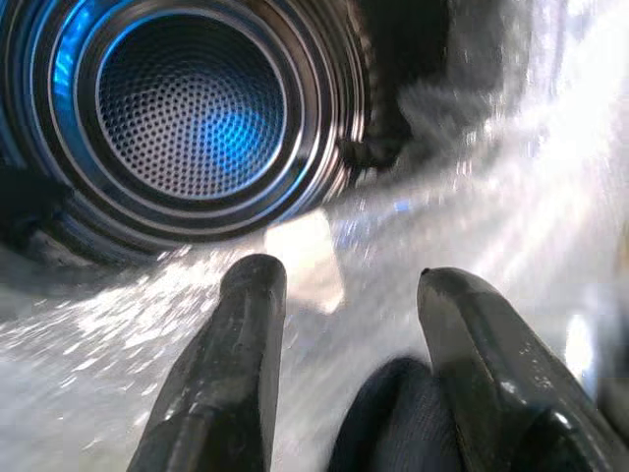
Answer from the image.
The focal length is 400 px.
> Work out how far the drum at column 193, row 108 is from the camera's viewpoint.
70.7cm
> Guess how far the point at column 389, row 274 is from the lens.
22.0cm
> Does the point at column 69, row 457 lie farther from the camera than the point at column 76, row 70? Return a boolean.
False
> Give me the range from the camera to the point at column 508, row 105.
23.3cm
> How far do you reckon the drum at column 193, row 108 is from the point at column 250, row 55?
14.1cm
> i need the depth for the point at column 161, row 111
69.3cm
> Which is closer: the point at column 250, row 55, the point at column 53, row 213?
The point at column 53, row 213
